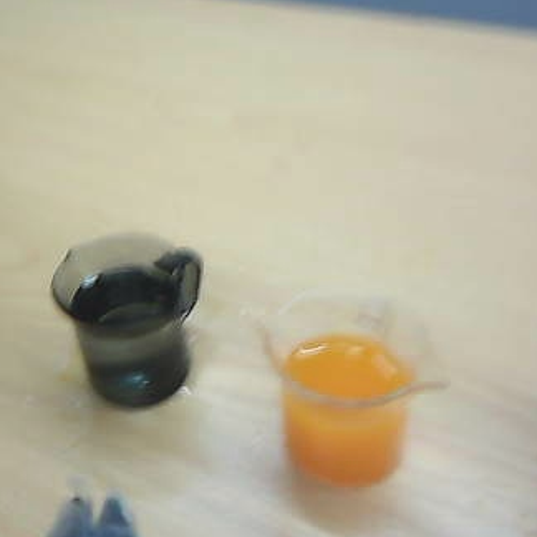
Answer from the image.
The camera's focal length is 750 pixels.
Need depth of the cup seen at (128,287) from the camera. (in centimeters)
Roughly 36cm.
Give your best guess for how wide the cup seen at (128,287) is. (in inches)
Roughly 2in.
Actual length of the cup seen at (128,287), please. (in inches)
Roughly 3in.
